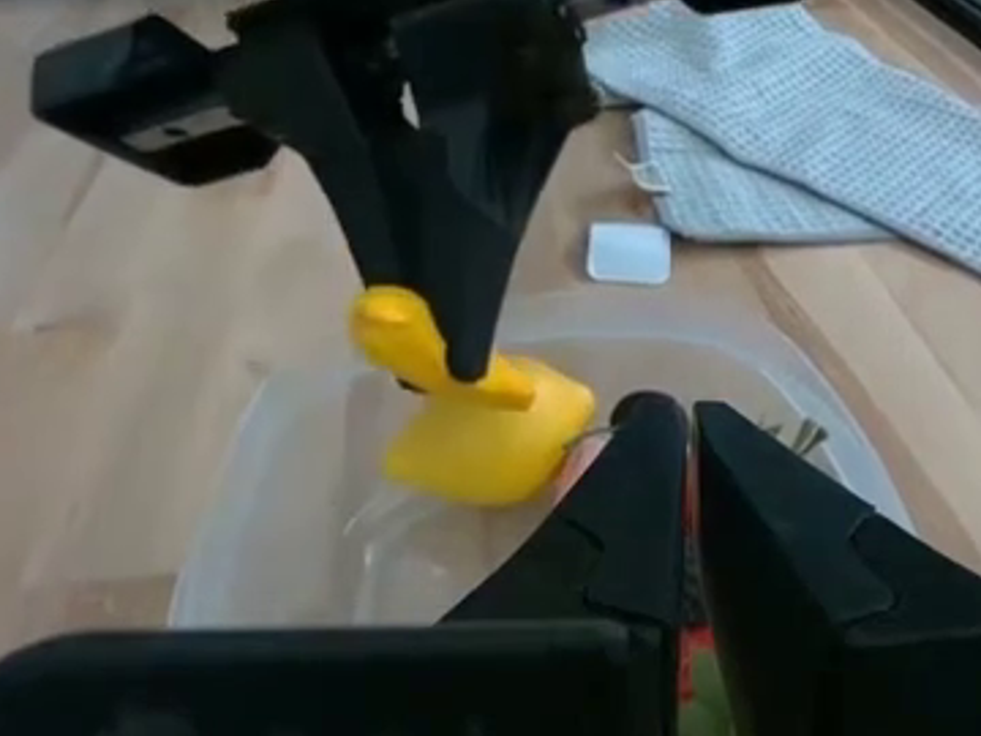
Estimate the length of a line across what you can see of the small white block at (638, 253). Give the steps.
Physical size ≈ 3.6 cm
Opposite edges: (587, 253), (668, 253)
Size in the image = 668 − 587 = 81 px
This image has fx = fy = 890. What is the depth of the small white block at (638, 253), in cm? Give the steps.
Distance = focal length × physical size ÷ size in the image = 890 × 3.6 ÷ 81 = 39.6 cm
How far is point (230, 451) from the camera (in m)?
0.295
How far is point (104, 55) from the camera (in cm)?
21.0
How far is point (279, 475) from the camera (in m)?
0.287
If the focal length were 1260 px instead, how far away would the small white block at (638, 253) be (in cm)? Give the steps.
Distance = focal length × physical size ÷ size in the image = 1260 × 3.6 ÷ 81 = 56.0 cm
